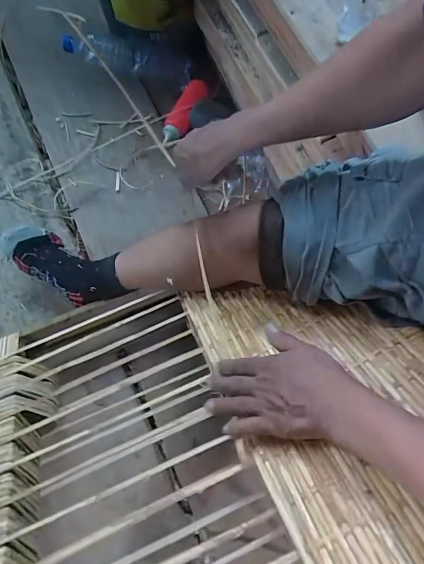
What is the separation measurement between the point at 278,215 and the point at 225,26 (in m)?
0.438

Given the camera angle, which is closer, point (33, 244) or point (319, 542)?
point (319, 542)

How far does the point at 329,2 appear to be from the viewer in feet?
1.858

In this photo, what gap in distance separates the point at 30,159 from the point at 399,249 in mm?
762

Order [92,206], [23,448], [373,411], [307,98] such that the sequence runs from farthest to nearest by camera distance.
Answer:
[92,206]
[23,448]
[307,98]
[373,411]

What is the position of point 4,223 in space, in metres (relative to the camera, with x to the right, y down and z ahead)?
(-0.423, -0.119, 0.796)

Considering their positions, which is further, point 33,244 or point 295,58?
point 33,244

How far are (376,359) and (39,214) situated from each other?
69.8 centimetres

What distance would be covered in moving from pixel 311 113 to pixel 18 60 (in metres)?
0.846

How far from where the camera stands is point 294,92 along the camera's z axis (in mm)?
368

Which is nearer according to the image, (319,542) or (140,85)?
(319,542)

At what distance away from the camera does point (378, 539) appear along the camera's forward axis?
32.7 cm

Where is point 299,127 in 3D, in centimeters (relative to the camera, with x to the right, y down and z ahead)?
(9.0, -15.9, 40.1)

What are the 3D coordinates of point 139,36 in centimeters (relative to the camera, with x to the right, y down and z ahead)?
(-15.1, -51.0, 80.8)

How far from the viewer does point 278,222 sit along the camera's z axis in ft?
1.447

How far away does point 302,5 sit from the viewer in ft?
1.797

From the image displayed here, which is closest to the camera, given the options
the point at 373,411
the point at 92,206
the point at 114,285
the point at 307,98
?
the point at 373,411

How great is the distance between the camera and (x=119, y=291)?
2.214 ft

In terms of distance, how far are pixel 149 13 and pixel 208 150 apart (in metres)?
0.543

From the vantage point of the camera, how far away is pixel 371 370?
1.397ft

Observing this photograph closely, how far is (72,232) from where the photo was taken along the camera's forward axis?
808mm

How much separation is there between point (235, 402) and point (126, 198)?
534mm

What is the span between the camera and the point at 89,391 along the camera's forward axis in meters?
0.651
